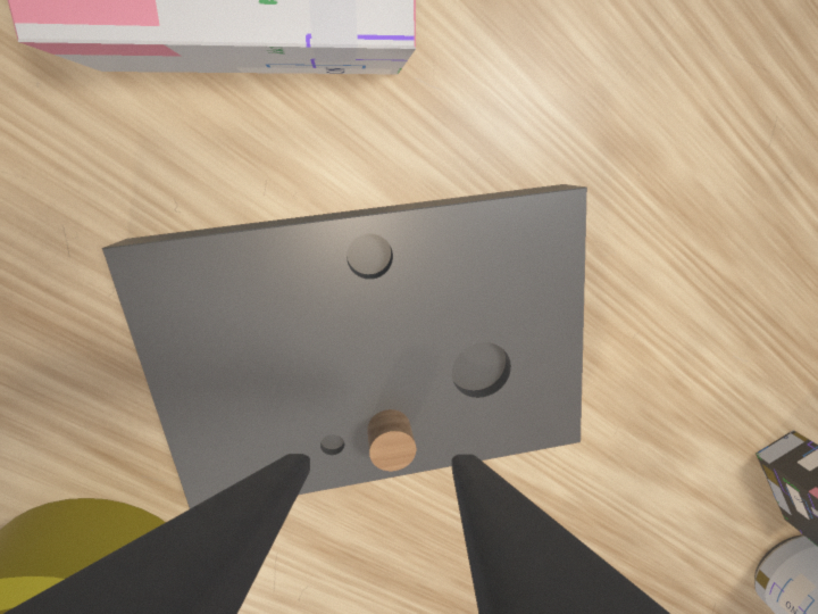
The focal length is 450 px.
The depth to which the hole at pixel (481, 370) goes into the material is 0.8 cm.
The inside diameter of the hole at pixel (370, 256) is 2.0 cm.
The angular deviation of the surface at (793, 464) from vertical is 0 degrees.
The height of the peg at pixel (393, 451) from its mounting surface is 1.9 cm.
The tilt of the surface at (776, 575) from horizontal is 90 degrees.
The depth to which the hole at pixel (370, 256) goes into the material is 0.9 cm.
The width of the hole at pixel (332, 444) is 1.2 cm.
